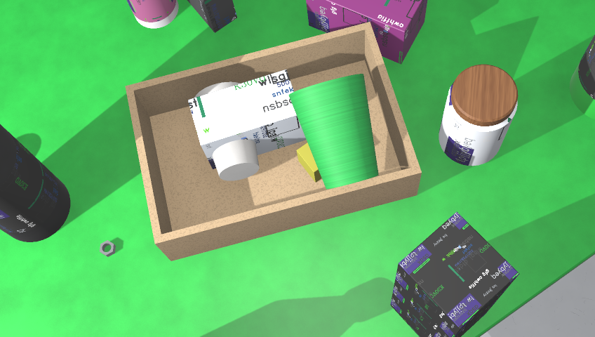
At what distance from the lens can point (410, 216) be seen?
87.6cm

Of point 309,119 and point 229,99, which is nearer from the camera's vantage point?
point 309,119

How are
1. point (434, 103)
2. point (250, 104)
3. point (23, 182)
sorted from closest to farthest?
point (23, 182), point (250, 104), point (434, 103)

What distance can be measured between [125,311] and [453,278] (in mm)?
400

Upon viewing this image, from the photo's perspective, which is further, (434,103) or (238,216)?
(434,103)

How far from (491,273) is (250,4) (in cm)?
52.1

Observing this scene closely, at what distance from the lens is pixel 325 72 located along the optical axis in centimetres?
95.0

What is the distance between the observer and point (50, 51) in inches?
39.28

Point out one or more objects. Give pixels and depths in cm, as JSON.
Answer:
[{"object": "cup", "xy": [338, 129], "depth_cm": 79.0}]

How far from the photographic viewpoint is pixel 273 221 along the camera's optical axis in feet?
2.757

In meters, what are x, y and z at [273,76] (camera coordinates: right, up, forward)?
(-0.028, 0.107, 0.868)

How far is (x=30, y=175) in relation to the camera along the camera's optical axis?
31.63 inches

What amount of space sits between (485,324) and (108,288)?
431mm

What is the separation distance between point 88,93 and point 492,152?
1.683 ft

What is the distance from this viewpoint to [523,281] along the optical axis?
83.8 cm

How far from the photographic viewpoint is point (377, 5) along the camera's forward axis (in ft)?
2.931

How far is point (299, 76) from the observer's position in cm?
95.1

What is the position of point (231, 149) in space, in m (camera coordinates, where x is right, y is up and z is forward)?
(-0.075, 0.021, 0.856)
